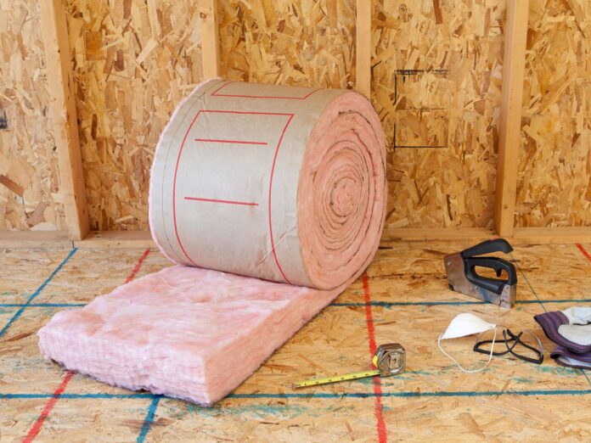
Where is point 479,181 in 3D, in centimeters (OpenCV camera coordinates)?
(89, -19, 332)

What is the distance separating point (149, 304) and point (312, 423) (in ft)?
2.44

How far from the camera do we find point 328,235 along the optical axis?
260 centimetres

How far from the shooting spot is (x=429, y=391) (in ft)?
6.62

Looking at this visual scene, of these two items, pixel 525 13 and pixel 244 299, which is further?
pixel 525 13

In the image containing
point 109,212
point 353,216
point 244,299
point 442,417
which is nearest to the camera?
point 442,417

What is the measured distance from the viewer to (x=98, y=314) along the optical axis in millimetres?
2232

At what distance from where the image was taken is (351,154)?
274cm

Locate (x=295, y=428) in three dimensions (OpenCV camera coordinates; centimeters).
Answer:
(0, 56, 186)

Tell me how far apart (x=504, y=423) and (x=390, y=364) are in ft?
1.26

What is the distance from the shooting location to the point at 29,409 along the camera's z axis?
6.46 ft

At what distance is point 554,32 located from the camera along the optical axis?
311 centimetres

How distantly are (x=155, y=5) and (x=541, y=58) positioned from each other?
5.84 feet

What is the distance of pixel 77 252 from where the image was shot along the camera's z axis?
10.6ft

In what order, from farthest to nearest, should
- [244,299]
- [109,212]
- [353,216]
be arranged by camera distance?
[109,212] > [353,216] > [244,299]

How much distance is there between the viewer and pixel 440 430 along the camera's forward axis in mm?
1836

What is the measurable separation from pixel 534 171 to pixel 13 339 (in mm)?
2391

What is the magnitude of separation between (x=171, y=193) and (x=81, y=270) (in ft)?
2.47

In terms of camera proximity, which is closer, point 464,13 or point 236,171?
point 236,171

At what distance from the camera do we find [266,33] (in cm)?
318

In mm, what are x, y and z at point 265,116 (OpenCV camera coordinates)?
(-110, -382, 2510)

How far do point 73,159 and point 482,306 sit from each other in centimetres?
196

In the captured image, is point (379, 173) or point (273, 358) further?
point (379, 173)
